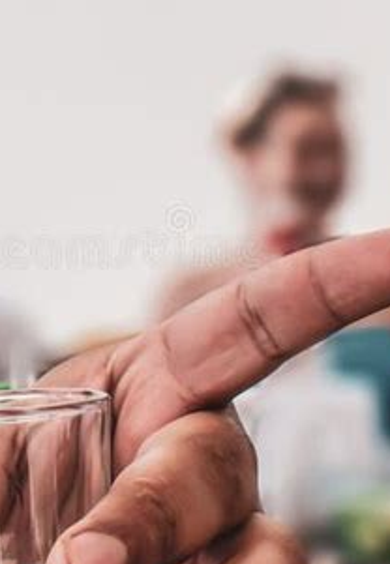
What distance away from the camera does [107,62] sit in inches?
106

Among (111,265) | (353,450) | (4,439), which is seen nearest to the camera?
(4,439)

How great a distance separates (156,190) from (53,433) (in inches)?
60.7

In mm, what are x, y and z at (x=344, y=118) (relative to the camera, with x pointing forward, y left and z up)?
(2349, -239, 262)

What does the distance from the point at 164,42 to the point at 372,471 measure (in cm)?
149

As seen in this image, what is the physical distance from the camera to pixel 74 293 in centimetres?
142

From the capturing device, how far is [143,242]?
537 mm

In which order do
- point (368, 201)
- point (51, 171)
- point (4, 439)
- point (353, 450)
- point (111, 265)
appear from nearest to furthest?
point (4, 439) → point (111, 265) → point (51, 171) → point (353, 450) → point (368, 201)

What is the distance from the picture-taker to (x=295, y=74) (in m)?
2.64

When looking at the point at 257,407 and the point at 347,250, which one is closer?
the point at 347,250

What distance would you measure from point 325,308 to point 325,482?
108 cm

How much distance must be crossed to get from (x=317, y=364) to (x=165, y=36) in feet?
5.42

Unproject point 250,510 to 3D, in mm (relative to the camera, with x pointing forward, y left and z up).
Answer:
(476, -18, -74)

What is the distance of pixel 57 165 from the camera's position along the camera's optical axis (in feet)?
4.33

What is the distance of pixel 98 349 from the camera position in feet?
1.64

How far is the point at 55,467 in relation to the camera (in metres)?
0.41

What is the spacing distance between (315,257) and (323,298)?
0.5 inches

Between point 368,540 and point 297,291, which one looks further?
point 368,540

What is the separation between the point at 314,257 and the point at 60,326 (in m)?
0.66

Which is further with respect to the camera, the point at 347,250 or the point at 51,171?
the point at 51,171

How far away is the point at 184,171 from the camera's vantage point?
1.44 m

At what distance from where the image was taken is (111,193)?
1600 millimetres

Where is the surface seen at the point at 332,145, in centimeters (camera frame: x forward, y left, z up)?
(188, -18, 18)
